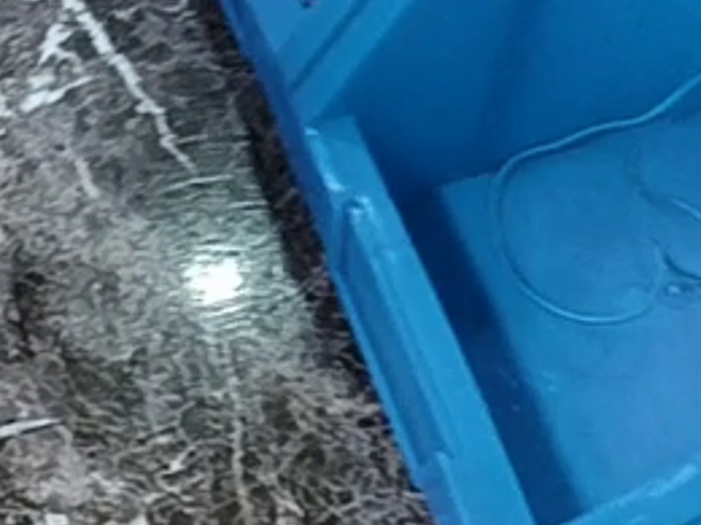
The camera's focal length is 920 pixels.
The camera depth at the spot at pixel x=626, y=33 is 27.7 cm.
Of the spot at pixel x=225, y=232 and the spot at pixel x=389, y=55, the more remote from the camera is the spot at pixel x=225, y=232.
The distance from the camera to the spot at pixel x=494, y=335 is 29.0 cm.
